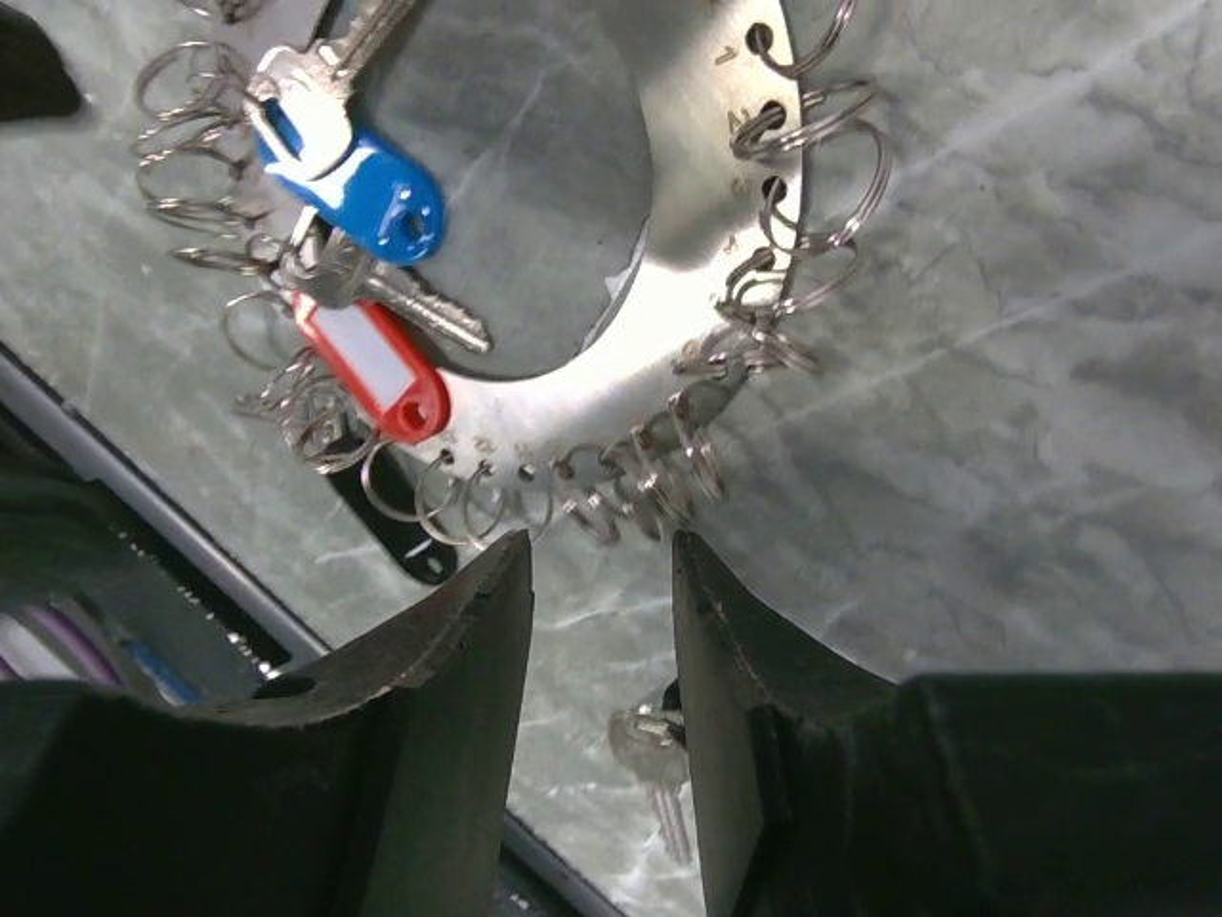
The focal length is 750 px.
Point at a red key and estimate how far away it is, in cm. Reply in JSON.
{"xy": [358, 339], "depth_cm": 17.8}
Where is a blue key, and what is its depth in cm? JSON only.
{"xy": [379, 195], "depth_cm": 16.0}
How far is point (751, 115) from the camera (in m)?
0.124
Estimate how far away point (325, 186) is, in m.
0.163
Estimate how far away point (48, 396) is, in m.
0.280
